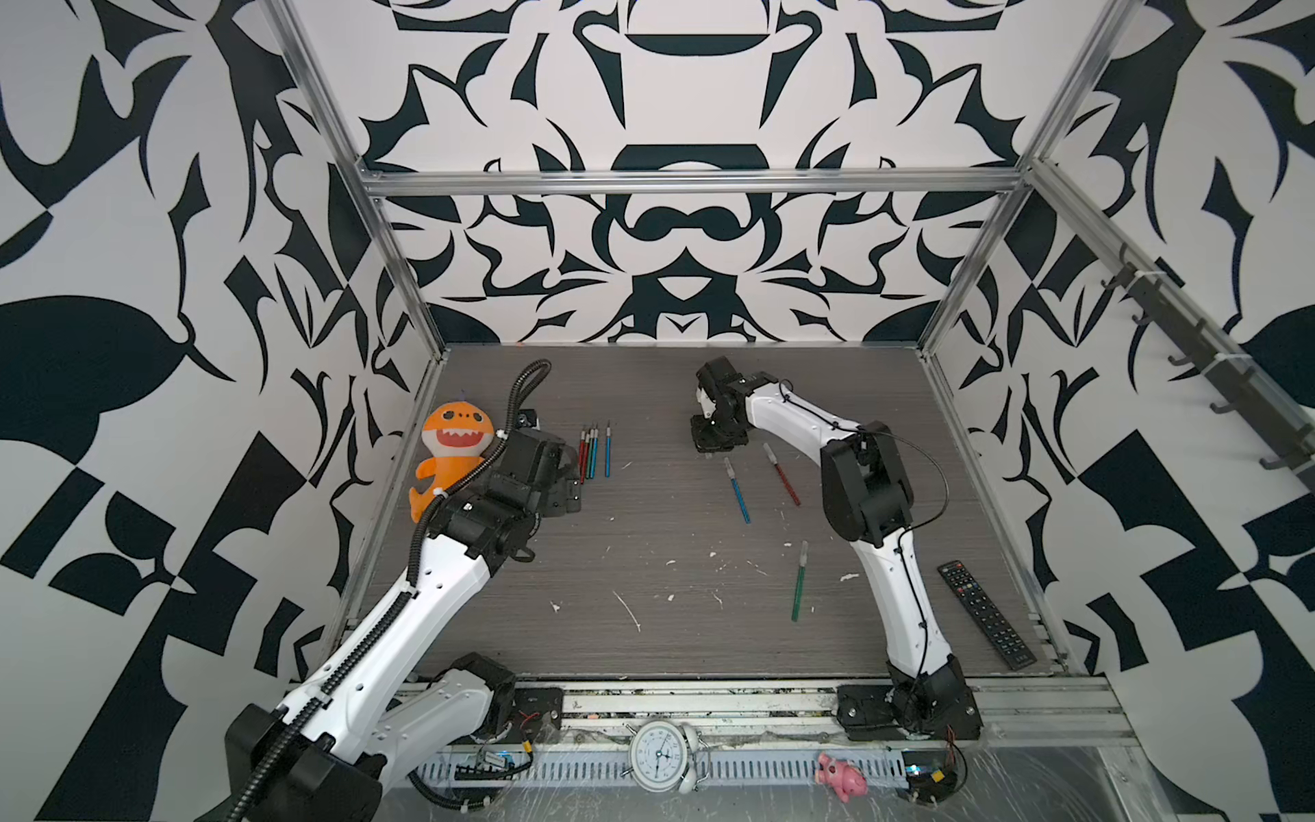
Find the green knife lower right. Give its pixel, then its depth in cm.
(803, 558), 90.2 cm
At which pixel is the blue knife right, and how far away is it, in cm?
(741, 501), 98.6 cm
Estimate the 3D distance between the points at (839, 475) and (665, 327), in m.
0.708
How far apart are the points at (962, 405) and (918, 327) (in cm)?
21.0
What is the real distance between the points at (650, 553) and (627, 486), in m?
0.152
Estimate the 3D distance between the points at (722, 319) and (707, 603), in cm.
64.3
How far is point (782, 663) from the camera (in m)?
0.809
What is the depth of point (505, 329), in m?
1.243
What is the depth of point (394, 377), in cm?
110.8
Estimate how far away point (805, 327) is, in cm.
122.8
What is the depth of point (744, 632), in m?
0.837
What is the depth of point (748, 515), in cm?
96.6
